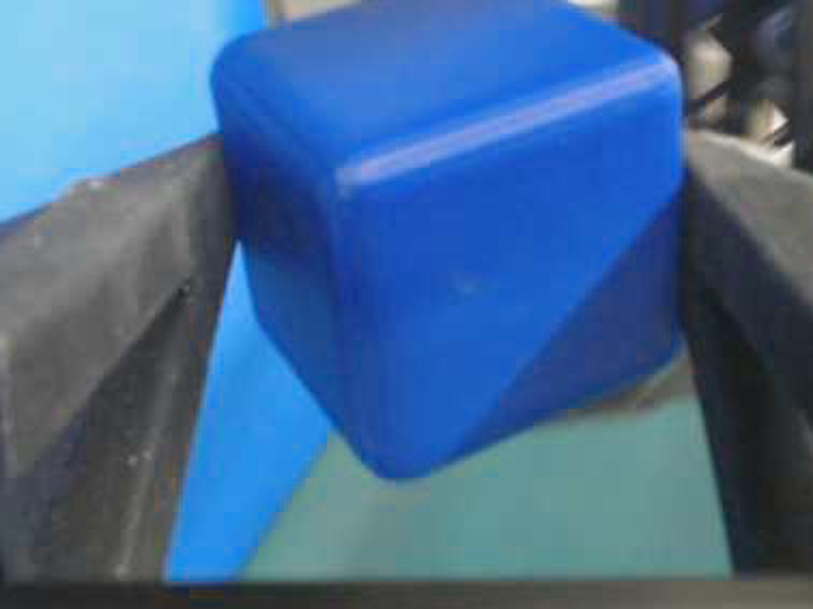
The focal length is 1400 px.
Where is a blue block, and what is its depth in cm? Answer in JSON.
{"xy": [457, 173], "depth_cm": 12.7}
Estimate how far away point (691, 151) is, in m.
0.14
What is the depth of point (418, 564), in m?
0.65
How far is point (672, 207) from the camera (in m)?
0.14
